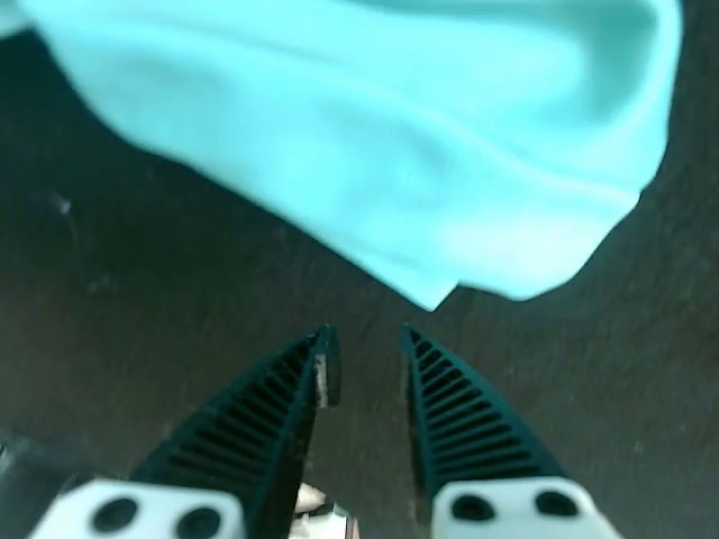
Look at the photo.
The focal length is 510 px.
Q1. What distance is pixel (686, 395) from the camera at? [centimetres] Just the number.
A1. 18.5

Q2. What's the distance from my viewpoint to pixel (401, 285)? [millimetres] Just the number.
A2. 170

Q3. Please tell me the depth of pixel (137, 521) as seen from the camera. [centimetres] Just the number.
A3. 7.2

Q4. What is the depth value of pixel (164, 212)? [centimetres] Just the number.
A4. 16.4

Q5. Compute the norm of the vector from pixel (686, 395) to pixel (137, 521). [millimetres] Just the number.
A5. 189

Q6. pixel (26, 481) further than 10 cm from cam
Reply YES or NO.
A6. YES.

